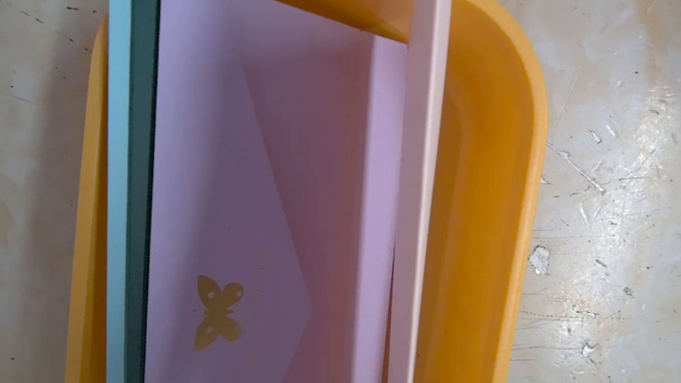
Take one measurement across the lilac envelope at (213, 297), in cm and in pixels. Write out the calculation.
Actual size ~ 5.8 cm
Edge pixels: (148, 295), (308, 302)
Size in the image = sqrt((308 - 148)**2 + (302 - 295)**2) = 160 px
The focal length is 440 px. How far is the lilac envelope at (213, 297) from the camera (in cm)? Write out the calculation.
Distance from the camera = focal length * actual size / size in the image = 440 * 5.8 / 160 = 15.9 cm
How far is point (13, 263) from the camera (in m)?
0.221
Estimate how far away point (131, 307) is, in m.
0.153
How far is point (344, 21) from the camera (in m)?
0.192
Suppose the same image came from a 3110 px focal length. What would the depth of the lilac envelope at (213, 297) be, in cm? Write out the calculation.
Distance from the camera = focal length * actual size / size in the image = 3110 * 5.8 / 160 = 112.7 cm
